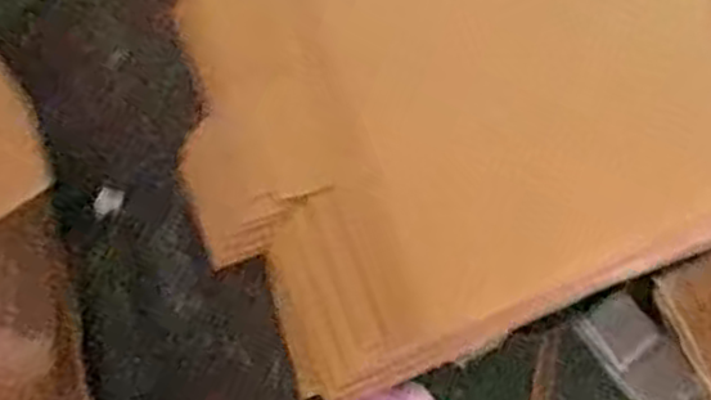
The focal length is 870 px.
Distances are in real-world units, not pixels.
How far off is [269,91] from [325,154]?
3.42 inches

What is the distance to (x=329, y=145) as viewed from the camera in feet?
2.947

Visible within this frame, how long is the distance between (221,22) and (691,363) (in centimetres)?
73.7

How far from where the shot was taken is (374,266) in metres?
0.859

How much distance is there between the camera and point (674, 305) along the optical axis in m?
1.139

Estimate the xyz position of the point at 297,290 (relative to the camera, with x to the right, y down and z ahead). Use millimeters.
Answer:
(-53, 86, 881)

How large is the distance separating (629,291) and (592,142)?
41.7 centimetres

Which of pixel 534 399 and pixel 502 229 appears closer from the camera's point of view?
pixel 502 229

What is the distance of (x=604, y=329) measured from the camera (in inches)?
47.65

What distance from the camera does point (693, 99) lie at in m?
0.843

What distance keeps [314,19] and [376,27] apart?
63 millimetres

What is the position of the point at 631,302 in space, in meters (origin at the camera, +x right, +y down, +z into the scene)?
(0.390, 0.149, 1.205)

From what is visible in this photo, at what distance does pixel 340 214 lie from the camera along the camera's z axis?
0.868 metres

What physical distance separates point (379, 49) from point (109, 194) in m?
0.646

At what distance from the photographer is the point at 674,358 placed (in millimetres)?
1188

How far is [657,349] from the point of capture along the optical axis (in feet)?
3.911

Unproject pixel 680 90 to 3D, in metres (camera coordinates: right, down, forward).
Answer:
(0.331, -0.112, 0.850)

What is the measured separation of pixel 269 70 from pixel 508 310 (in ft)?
1.121

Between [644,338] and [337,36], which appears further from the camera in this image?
[644,338]

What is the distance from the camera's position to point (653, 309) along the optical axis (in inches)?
46.85

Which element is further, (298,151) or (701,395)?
(701,395)
